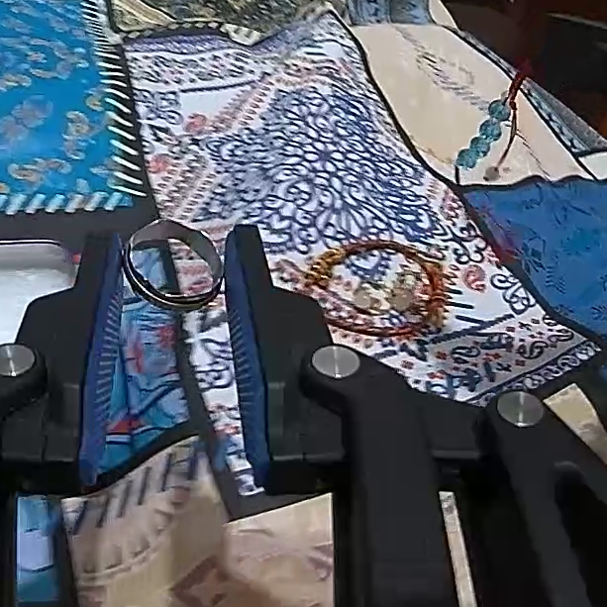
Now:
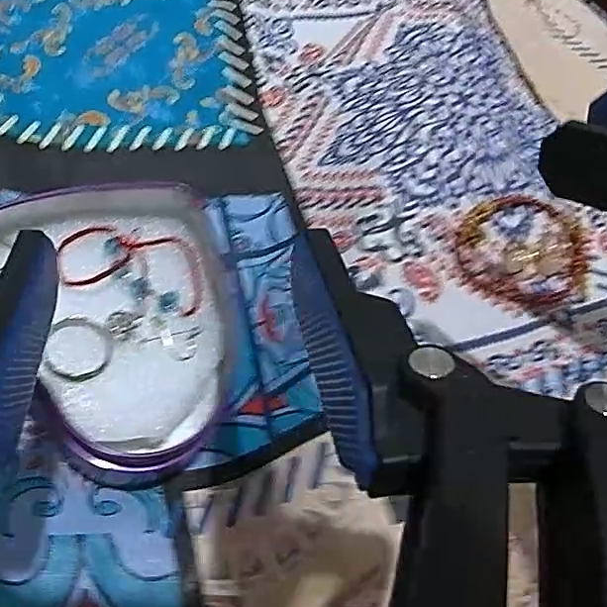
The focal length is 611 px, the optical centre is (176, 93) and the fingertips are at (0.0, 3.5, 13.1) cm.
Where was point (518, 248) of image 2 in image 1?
[372, 287]
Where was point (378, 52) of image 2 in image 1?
[253, 118]
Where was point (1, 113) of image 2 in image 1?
out of view
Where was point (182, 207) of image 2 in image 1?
[60, 260]
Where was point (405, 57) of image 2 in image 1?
[275, 122]
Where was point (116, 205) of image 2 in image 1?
[1, 259]
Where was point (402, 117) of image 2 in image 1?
[264, 175]
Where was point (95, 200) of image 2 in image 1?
out of view
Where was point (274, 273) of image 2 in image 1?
[146, 316]
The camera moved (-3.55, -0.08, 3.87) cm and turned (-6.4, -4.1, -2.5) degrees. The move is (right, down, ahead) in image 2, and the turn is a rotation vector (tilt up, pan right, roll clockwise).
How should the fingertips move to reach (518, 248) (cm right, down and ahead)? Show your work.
Same point in image 1: (372, 287)
Lens distortion: too large to triangulate
Depth by eye ≈ 20.4 cm
Right of the camera ≈ 13.3 cm
Down from the camera ≈ 6.0 cm
From the fingertips = (right, down, depth) - fingertips = (13.3, 6.0, 20.4) - (0.0, 3.5, 13.1) = (13.3, 2.5, 7.3) cm
Between the fingers? no
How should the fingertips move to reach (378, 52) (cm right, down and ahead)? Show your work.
Same point in image 1: (253, 118)
Lens distortion: too large to triangulate
Depth by eye ≈ 30.6 cm
Right of the camera ≈ 10.6 cm
Down from the camera ≈ -2.1 cm
From the fingertips = (right, down, depth) - fingertips = (10.6, -2.1, 30.6) - (0.0, 3.5, 13.1) = (10.6, -5.6, 17.5) cm
Between the fingers? no
